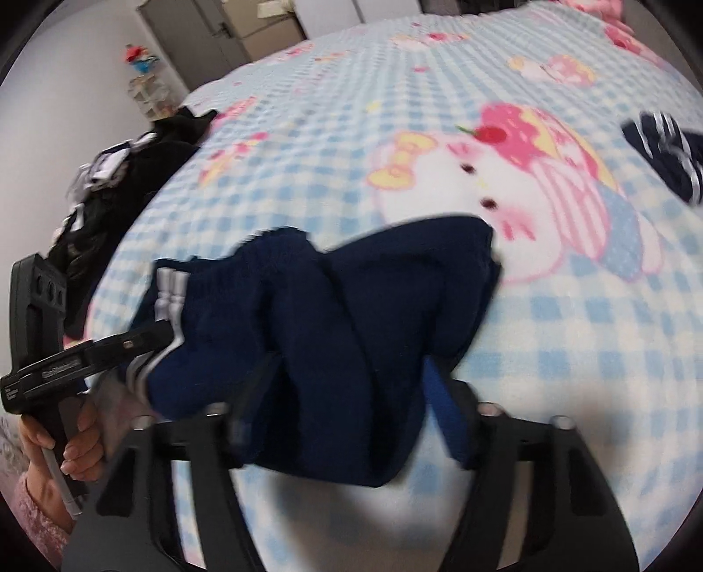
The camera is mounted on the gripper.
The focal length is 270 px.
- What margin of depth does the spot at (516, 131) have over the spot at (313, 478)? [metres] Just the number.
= 0.077
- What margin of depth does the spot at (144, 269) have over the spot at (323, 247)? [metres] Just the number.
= 0.061
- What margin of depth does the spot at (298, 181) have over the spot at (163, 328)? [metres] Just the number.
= 0.067
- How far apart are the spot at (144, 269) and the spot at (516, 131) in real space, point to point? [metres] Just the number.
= 0.393
